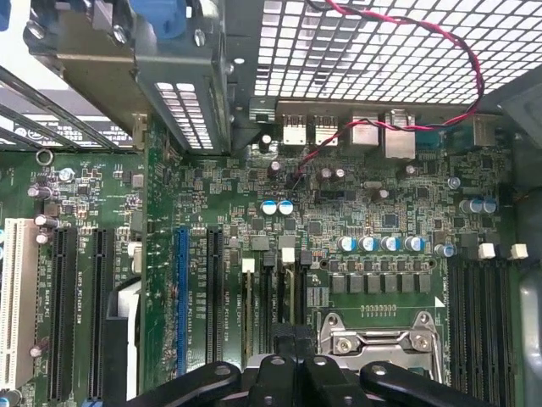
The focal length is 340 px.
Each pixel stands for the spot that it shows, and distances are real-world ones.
* **point-to-point distance the point at (71, 223)–the point at (439, 199):** 22 centimeters
* **farther object (the point at (439, 199) | the point at (393, 125)):** the point at (439, 199)
* **the point at (71, 223) range from camera:** 19 centimeters
* **the point at (143, 111) or the point at (491, 257) in front:** the point at (143, 111)
* **distance camera to the point at (513, 102):** 16 centimeters
* **the point at (143, 111)–the point at (513, 102) distance:** 17 centimeters
* **the point at (251, 259) depth:** 17 centimeters
